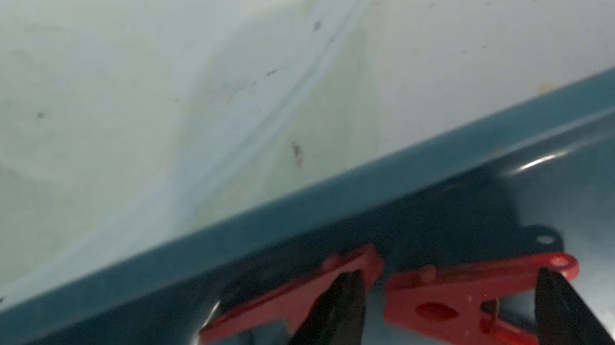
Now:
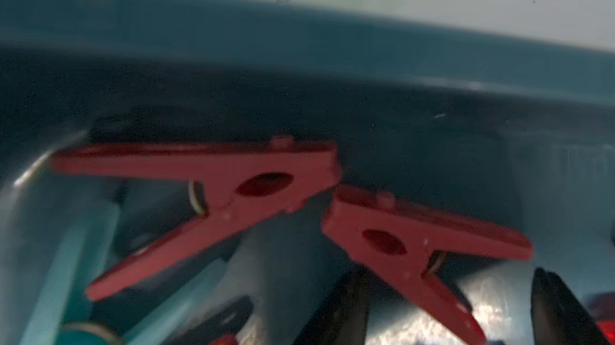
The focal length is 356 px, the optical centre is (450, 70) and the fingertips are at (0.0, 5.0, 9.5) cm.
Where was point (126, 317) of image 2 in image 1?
out of view
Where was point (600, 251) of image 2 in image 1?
out of view
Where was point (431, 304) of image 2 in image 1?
out of view
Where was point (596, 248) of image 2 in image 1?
out of view
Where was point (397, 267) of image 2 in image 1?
[457, 329]
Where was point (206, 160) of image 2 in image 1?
[286, 298]
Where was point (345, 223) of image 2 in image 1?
[400, 307]
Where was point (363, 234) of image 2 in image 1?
[416, 311]
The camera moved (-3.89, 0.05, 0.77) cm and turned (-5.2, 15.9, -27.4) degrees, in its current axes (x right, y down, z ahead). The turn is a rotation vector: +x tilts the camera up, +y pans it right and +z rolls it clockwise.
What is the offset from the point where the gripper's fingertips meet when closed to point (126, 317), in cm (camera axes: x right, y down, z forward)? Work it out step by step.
Same point in image 1: out of view, so can't triangulate
Depth by eye ≈ 8.1 cm
Right of the camera ≈ -7.4 cm
Down from the camera ≈ 5.3 cm
From the fingertips = (right, down, depth) − fingertips = (-7.4, 5.3, 8.1) − (0.0, 5.0, 9.5) = (-7.4, 0.3, -1.4) cm
Between the fingers? no
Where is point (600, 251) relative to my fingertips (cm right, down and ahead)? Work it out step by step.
Same point in image 1: out of view, so can't triangulate
Depth by eye ≈ 11.1 cm
Right of the camera ≈ 4.7 cm
Down from the camera ≈ 5.3 cm
From the fingertips = (right, down, depth) − fingertips = (4.7, 5.3, 11.1) − (0.0, 5.0, 9.5) = (4.7, 0.3, 1.6) cm
Between the fingers? maybe
